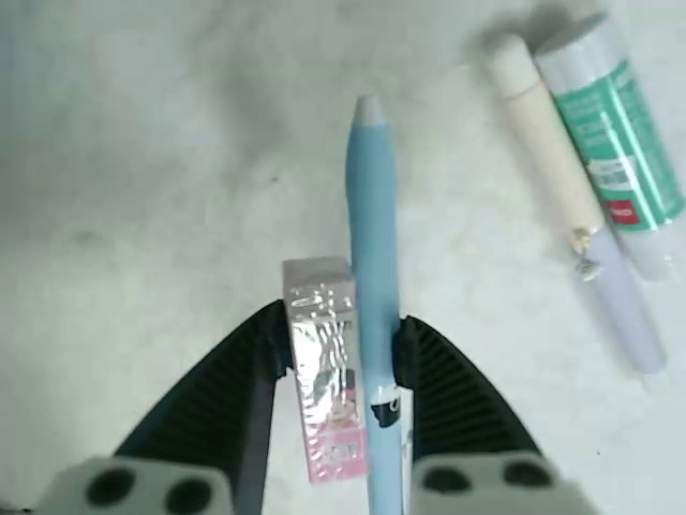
**Question:** Camera distance of point <65, 56>? Measure in centimetres.
**Answer:** 14

**Question:** Checking: how far is the blue pen at <370, 322> from point <357, 455>? Measure in centimetres.
**Answer:** 4

**Question:** I wonder if point <207, 156> is further away from the camera than the pink eraser box at <322, 376>.
**Answer:** yes

**Question:** How far apart, point to point, are the green glue stick at <616, 140> and point <65, 56>? Measure in centimetres.
**Answer:** 16

**Question:** Report the depth value at the blue pen at <370, 322>. Measure in centimetres.
**Answer:** 13

**Question:** Next, the distance between point <207, 156> and the pink eraser box at <322, 376>. Measure in centimetres.
**Answer:** 8

**Question:** Depth difference? point <492, 290> vs. the green glue stick at <616, 140>. Measure in centimetres.
**Answer:** 3

